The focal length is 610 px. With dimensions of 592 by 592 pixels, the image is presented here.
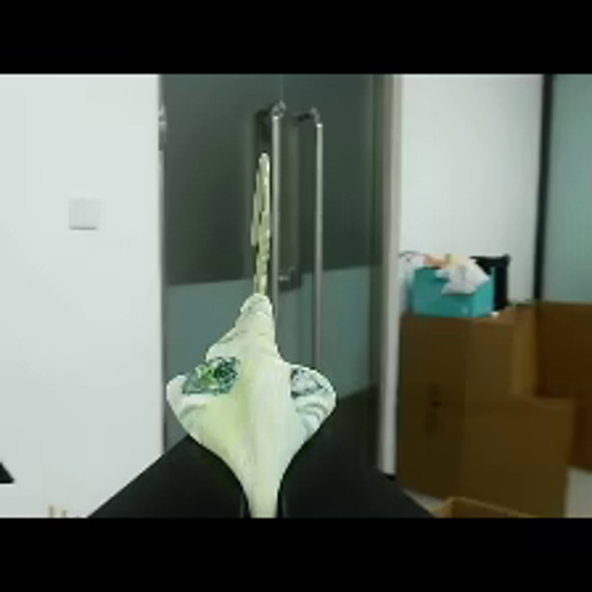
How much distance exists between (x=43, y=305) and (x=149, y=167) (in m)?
0.440

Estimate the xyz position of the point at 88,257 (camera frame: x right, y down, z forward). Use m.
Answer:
(-0.373, -0.153, 1.343)

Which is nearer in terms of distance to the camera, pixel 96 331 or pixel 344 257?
pixel 96 331

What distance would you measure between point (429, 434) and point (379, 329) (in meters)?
0.718

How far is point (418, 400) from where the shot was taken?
315.1 cm

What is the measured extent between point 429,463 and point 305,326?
1242 millimetres

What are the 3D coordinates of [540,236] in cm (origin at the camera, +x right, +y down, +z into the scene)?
(179.5, -57.2, 385.6)

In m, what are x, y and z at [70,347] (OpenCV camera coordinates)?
(-0.407, 0.046, 1.322)

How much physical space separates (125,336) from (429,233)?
6.397 ft

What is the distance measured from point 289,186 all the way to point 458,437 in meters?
1.680

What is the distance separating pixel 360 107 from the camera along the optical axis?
2.353 m

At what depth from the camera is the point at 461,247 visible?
10.484ft

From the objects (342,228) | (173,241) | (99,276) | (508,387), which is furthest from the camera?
(508,387)

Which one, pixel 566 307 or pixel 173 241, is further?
pixel 566 307

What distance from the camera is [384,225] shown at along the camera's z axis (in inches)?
102.56

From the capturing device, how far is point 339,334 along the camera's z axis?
264.2cm

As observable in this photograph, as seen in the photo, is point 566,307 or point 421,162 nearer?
point 421,162

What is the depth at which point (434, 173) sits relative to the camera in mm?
2889

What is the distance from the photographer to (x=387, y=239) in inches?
103.76

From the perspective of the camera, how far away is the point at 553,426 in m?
3.092

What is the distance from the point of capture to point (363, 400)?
2.881 m

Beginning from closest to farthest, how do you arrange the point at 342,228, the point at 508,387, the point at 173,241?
the point at 173,241 < the point at 342,228 < the point at 508,387

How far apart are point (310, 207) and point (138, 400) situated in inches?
43.21
